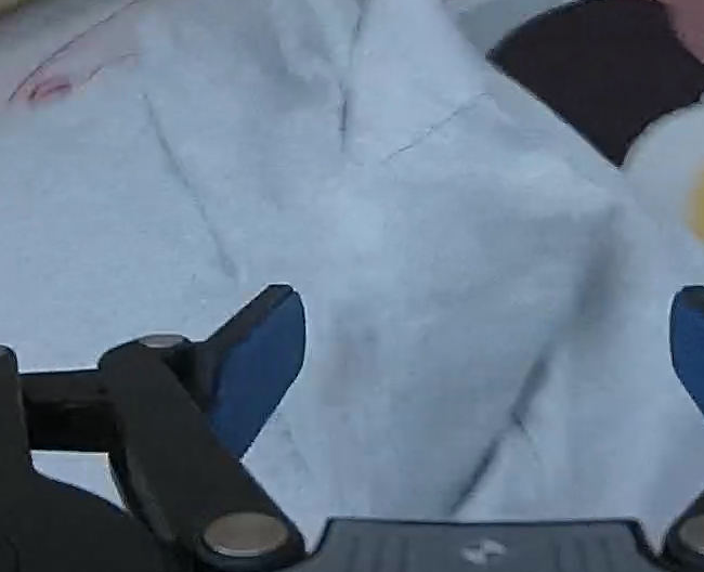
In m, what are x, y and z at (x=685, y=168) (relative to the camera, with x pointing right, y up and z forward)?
(0.121, 0.041, 0.276)

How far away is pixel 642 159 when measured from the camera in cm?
28.1

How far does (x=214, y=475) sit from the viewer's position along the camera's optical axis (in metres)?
0.080

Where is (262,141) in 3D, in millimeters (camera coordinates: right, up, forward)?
(-32, 50, 278)

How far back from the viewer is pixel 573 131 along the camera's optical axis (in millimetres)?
269

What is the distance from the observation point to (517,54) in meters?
0.320

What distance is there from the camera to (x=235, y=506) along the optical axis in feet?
0.245

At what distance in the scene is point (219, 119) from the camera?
0.949ft

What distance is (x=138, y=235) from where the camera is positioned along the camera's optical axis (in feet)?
0.884

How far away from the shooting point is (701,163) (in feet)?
0.907

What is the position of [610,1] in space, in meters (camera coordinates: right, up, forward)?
(0.118, 0.130, 0.343)

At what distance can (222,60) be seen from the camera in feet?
1.019

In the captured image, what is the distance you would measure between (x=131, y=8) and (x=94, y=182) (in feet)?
0.380
